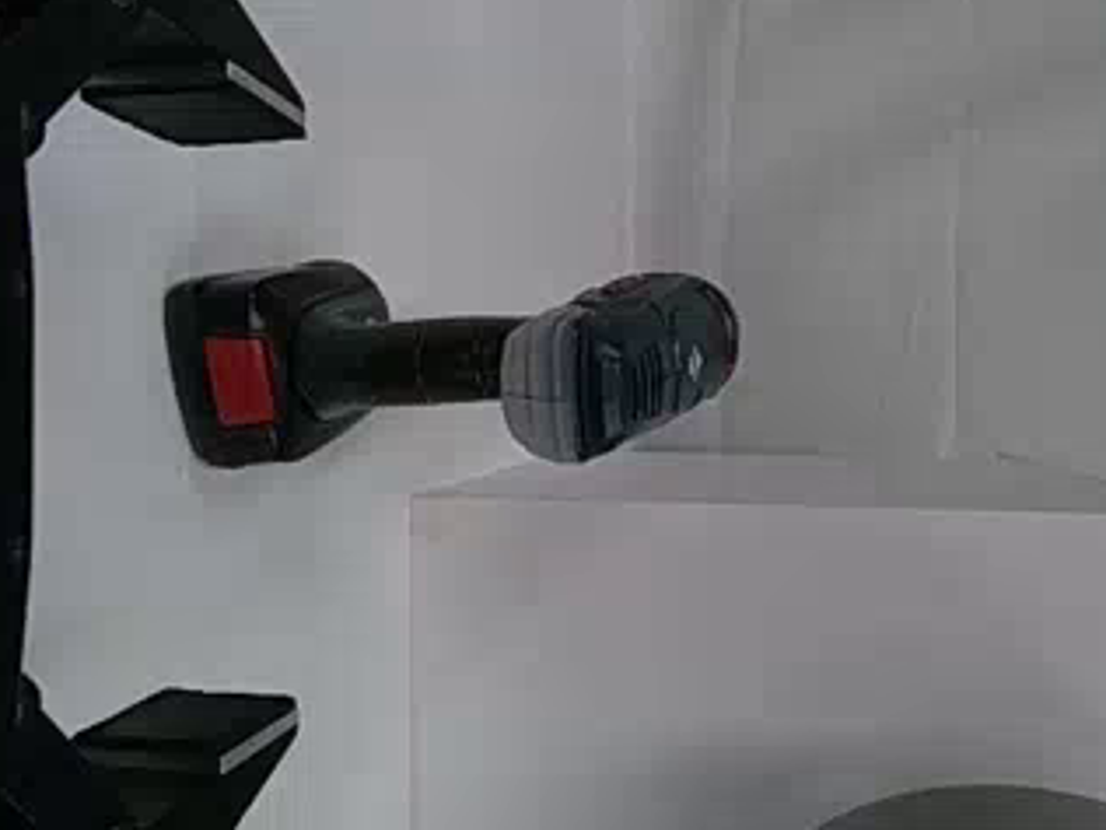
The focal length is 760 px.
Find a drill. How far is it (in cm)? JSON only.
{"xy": [624, 372], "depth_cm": 20.7}
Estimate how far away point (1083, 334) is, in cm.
89.3
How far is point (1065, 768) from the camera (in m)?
0.350
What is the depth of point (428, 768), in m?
0.404
